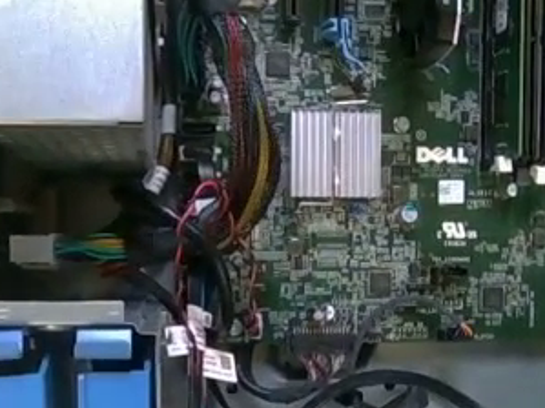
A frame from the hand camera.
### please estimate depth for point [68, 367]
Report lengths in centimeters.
22cm

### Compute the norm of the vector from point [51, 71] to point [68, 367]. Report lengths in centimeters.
9cm

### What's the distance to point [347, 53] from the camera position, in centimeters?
35cm

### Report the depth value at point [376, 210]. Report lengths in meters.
0.36m

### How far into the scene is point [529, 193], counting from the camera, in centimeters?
37cm

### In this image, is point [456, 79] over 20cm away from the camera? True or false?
true

